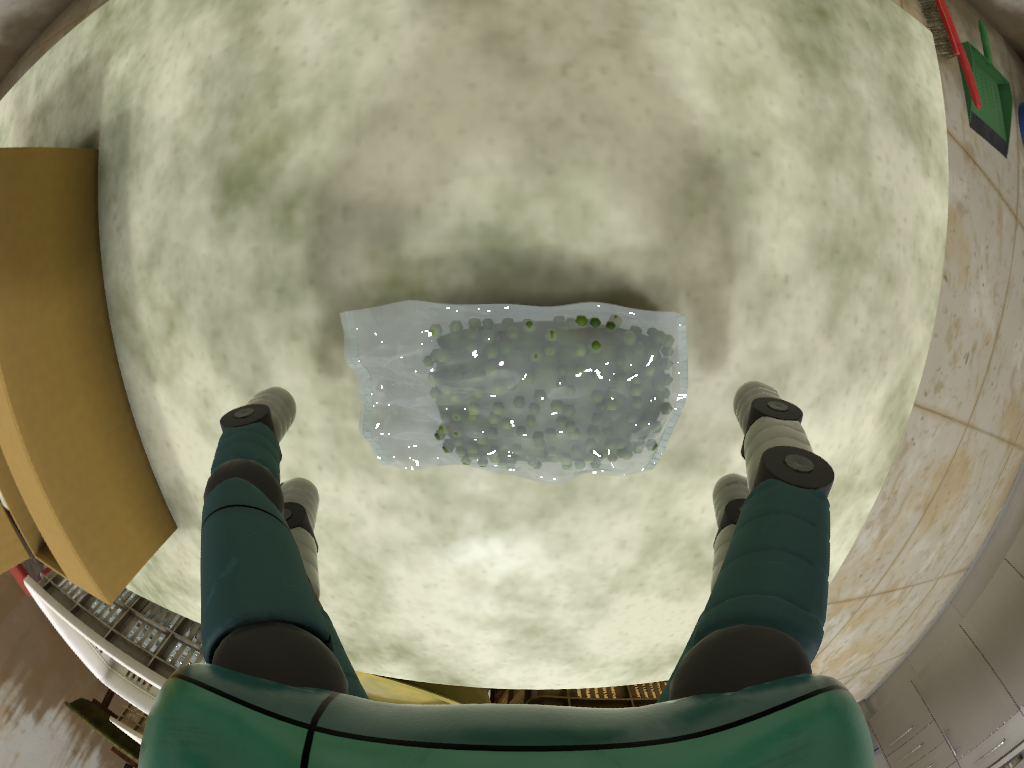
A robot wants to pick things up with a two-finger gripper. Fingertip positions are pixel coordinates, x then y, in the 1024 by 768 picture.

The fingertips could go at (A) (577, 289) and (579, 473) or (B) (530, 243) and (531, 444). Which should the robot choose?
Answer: A

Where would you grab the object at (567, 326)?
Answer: [[549, 278], [551, 483]]

